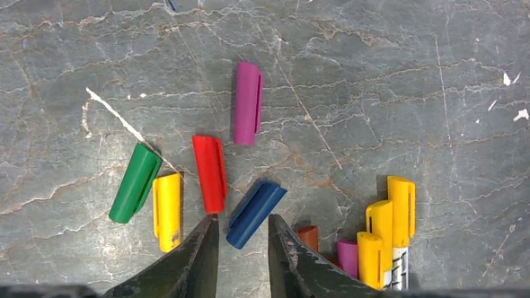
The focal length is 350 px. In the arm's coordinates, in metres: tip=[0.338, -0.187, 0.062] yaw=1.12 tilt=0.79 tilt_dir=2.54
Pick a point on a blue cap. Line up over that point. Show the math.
Blue cap: at (267, 193)
Spot straight below the gripper: (230, 203)
Error right in the image ≈ 0.019 m
Error up in the image ≈ 0.007 m
Image right, in the arm's axes = (cos(yaw), sin(yaw)) = (cos(1.12), sin(1.12)) = (0.436, 0.900)
Image up, in the arm's axes = (-sin(yaw), cos(yaw)) = (-0.900, 0.436)
Move = error right × image right + error up × image up = 0.019 × (0.436, 0.900) + 0.007 × (-0.900, 0.436) = (0.002, 0.020) m
Goal = tip + move = (0.338, -0.187) + (0.002, 0.020) = (0.340, -0.167) m
Length of the move = √(0.002² + 0.020²) = 0.02010 m
Lined up before moving (within 0.02 m)? 0.02010 ≥ 0.02, so no
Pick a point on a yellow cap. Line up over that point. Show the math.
Yellow cap: at (165, 186)
Spot straight below the gripper: (230, 203)
Error right in the image ≈ -0.035 m
Error up in the image ≈ 0.012 m
Image right, in the arm's axes = (cos(yaw), sin(yaw)) = (cos(1.12), sin(1.12)) = (0.436, 0.900)
Image up, in the arm's axes = (-sin(yaw), cos(yaw)) = (-0.900, 0.436)
Move = error right × image right + error up × image up = -0.035 × (0.436, 0.900) + 0.012 × (-0.900, 0.436) = (-0.026, -0.026) m
Goal = tip + move = (0.338, -0.187) + (-0.026, -0.026) = (0.312, -0.213) m
Length of the move = √((-0.026)² + (-0.026)²) = 0.037 m
Lined up before moving (within 0.02 m)? 0.037 ≥ 0.02, so no
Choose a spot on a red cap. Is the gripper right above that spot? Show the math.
Red cap: at (207, 146)
Spot straight below the gripper: (230, 203)
Error right in the image ≈ -0.013 m
Error up in the image ≈ 0.033 m
Image right, in the arm's axes = (cos(yaw), sin(yaw)) = (cos(1.12), sin(1.12)) = (0.436, 0.900)
Image up, in the arm's axes = (-sin(yaw), cos(yaw)) = (-0.900, 0.436)
Move = error right × image right + error up × image up = -0.013 × (0.436, 0.900) + 0.033 × (-0.900, 0.436) = (-0.035, 0.003) m
Goal = tip + move = (0.338, -0.187) + (-0.035, 0.003) = (0.303, -0.184) m
Length of the move = √((-0.035)² + 0.003²) = 0.035 m
Lined up (within 0.02 m)? 0.035 ≥ 0.02, so no
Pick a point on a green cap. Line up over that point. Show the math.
Green cap: at (144, 166)
Spot straight below the gripper: (230, 203)
Error right in the image ≈ -0.044 m
Error up in the image ≈ 0.023 m
Image right, in the arm's axes = (cos(yaw), sin(yaw)) = (cos(1.12), sin(1.12)) = (0.436, 0.900)
Image up, in the arm's axes = (-sin(yaw), cos(yaw)) = (-0.900, 0.436)
Move = error right × image right + error up × image up = -0.044 × (0.436, 0.900) + 0.023 × (-0.900, 0.436) = (-0.040, -0.030) m
Goal = tip + move = (0.338, -0.187) + (-0.040, -0.030) = (0.298, -0.217) m
Length of the move = √((-0.040)² + (-0.030)²) = 0.050 m
Lined up before moving (within 0.02 m)? 0.050 ≥ 0.02, so no
